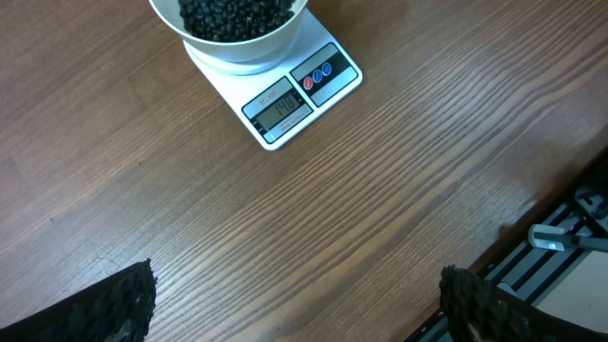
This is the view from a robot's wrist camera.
The photo places the surface at (x=519, y=315) at a depth of 2.6 inches.
Comparing the surface at (x=94, y=258) with the surface at (x=397, y=52), the nearer to the camera is the surface at (x=94, y=258).
The surface at (x=141, y=24) is at a depth of 15.6 inches.
